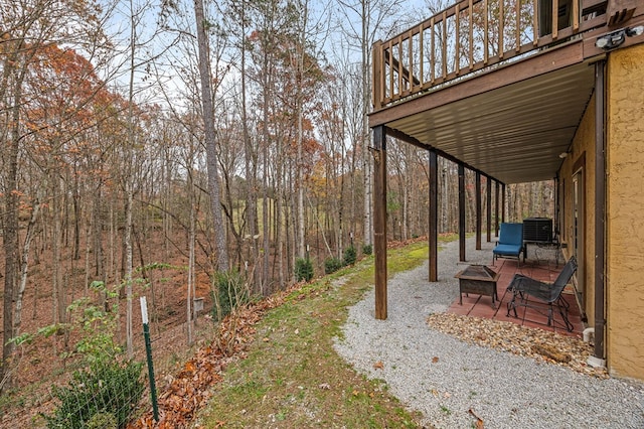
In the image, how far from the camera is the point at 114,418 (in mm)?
2375

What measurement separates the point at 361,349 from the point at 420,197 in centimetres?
1979

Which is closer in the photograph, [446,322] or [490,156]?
[446,322]

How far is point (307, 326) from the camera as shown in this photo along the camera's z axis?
4074 millimetres

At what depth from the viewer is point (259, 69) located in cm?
1007

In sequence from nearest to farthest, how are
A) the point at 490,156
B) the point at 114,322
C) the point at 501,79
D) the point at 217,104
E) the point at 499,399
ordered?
the point at 499,399, the point at 501,79, the point at 114,322, the point at 490,156, the point at 217,104

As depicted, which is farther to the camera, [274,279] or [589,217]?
[274,279]

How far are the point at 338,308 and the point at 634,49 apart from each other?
458 centimetres

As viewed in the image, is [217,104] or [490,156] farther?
[217,104]

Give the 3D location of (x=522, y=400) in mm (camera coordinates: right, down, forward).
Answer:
(1714, 1585, 2303)

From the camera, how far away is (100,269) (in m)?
11.9

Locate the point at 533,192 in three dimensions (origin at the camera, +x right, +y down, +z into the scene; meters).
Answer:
(15.37, -1.57, 19.56)

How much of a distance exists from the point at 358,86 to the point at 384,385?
553 inches

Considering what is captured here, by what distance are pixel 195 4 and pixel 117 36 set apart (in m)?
3.33

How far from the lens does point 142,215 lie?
44.9ft

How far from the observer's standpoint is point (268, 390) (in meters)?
2.72

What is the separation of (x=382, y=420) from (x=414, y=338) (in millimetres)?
1446

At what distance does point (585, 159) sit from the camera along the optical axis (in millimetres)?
3801

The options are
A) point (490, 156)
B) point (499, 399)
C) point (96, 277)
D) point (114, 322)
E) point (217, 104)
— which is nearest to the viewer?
point (499, 399)

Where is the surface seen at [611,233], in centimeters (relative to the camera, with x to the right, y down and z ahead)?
(266, 17, 248)

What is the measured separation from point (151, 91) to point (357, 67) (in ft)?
29.6

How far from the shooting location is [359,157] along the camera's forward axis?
17859 mm

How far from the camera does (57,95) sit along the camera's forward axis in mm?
6156
